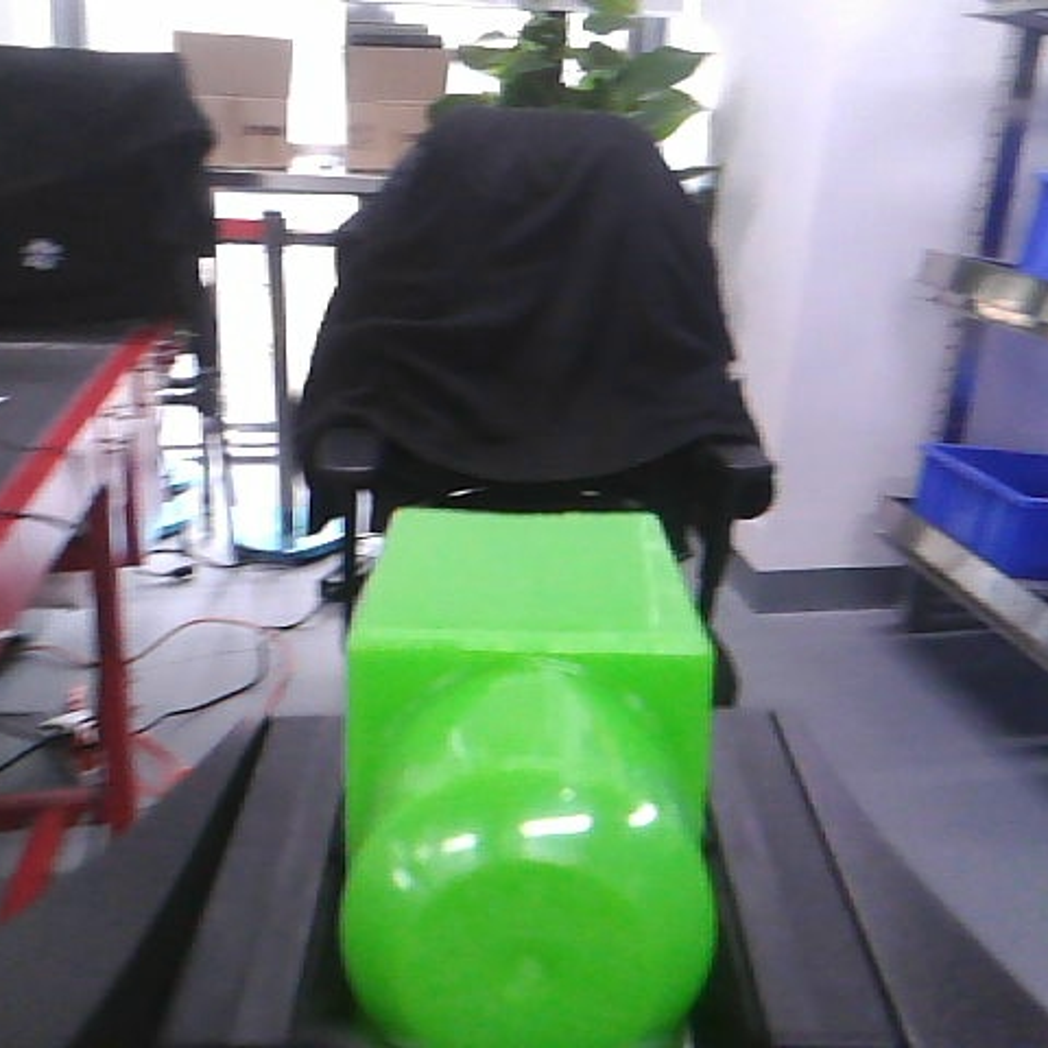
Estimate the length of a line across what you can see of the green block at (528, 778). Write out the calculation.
Real span ≈ 3.1 cm
Edges: (343, 778), (708, 778)
Span in pixels = 708 - 343 = 365 px
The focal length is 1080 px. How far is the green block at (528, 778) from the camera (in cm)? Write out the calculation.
Depth = focal length · real span / span in pixels = 1080 · 3.1 / 365 = 9.2 cm
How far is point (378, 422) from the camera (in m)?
1.579
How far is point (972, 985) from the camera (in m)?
0.074
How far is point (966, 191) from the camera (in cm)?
221.6
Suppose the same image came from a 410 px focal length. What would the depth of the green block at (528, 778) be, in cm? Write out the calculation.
Depth = focal length · real span / span in pixels = 410 · 3.1 / 365 = 3.5 cm
